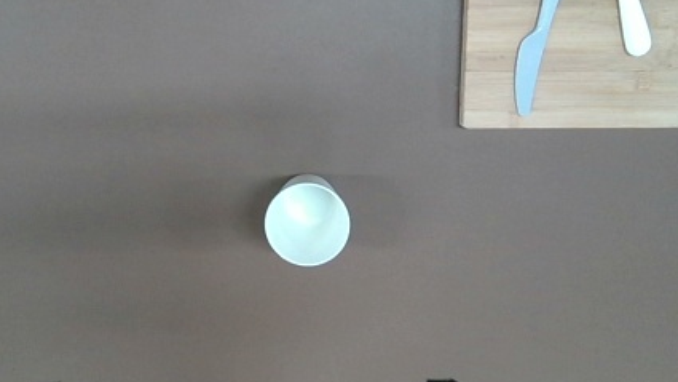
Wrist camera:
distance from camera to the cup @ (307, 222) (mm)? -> I'd estimate 600 mm.
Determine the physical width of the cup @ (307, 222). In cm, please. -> The cup @ (307, 222): about 8.4 cm.
